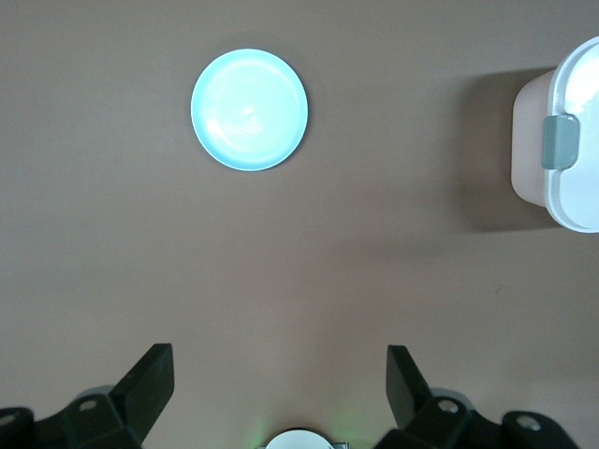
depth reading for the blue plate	58 cm
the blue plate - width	18 cm
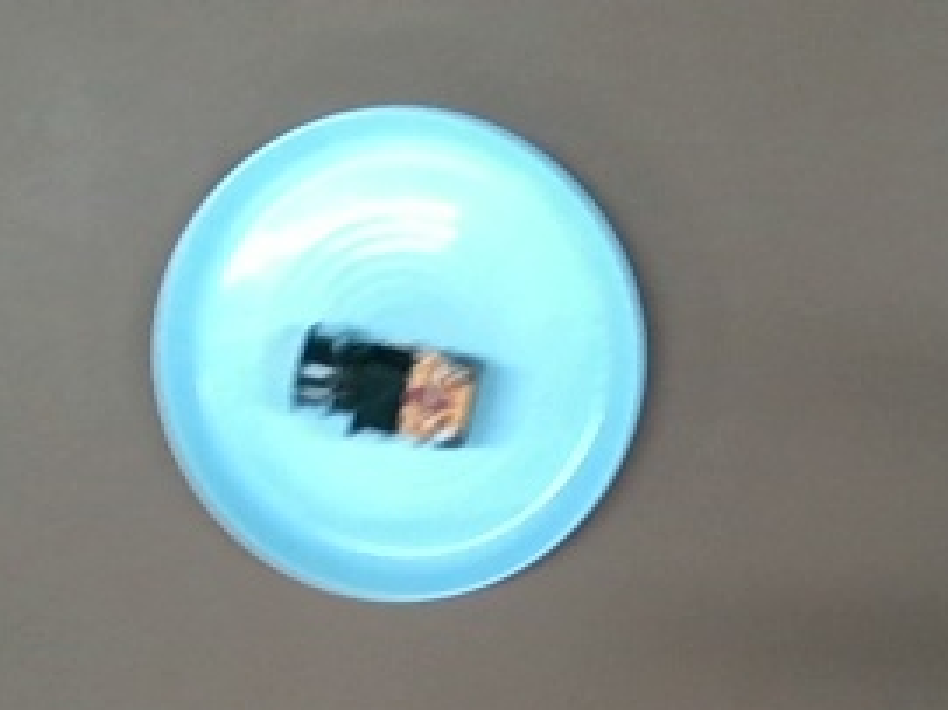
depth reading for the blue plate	51 cm
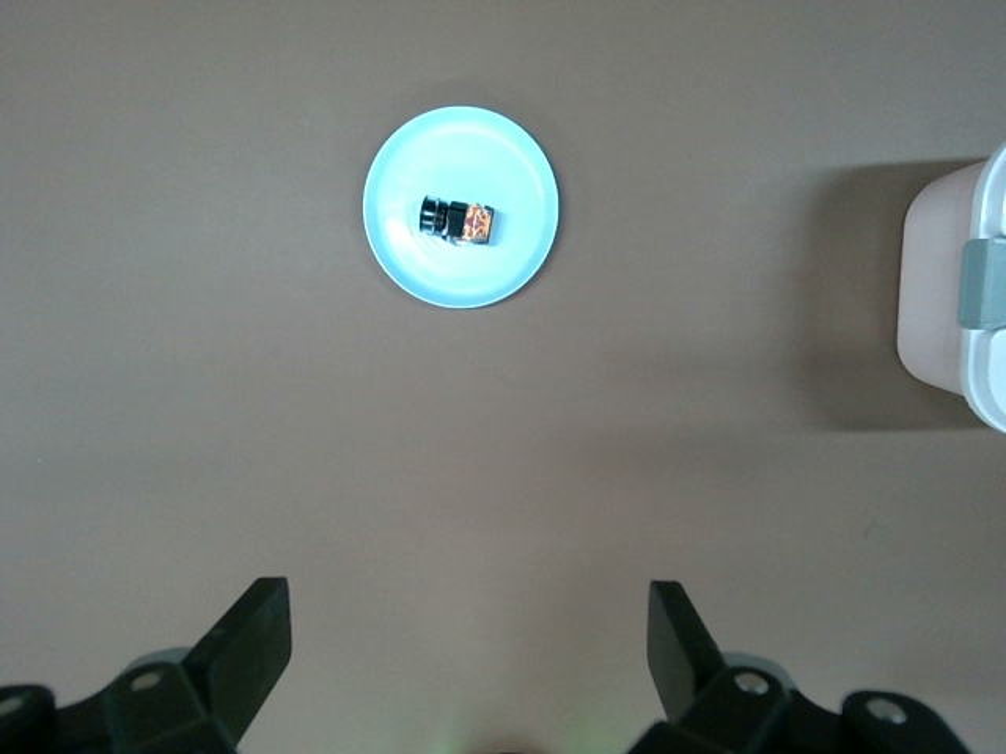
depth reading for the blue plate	58 cm
